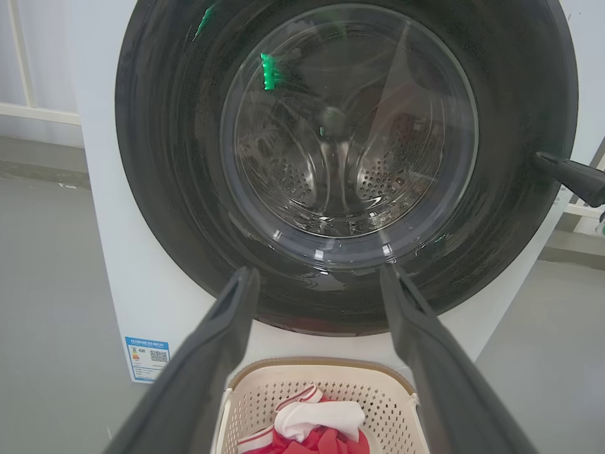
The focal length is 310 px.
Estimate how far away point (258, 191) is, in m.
0.400
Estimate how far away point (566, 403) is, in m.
0.689
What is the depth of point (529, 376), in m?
0.745
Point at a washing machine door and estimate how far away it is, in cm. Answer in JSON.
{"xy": [512, 94], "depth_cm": 30.1}
